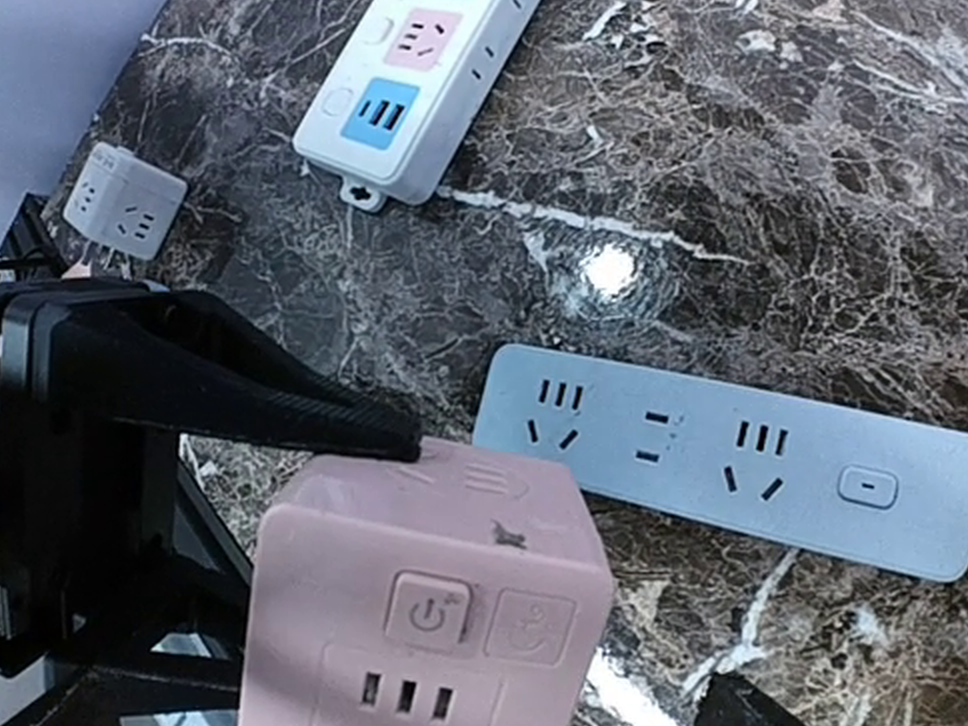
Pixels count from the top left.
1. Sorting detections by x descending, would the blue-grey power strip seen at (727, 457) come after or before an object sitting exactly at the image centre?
before
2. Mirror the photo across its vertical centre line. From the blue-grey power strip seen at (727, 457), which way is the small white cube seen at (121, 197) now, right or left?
right
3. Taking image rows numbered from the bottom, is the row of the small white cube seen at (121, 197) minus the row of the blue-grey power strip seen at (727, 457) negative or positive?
positive
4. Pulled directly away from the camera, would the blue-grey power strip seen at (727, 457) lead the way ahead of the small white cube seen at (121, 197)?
no
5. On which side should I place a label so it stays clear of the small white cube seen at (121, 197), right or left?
right
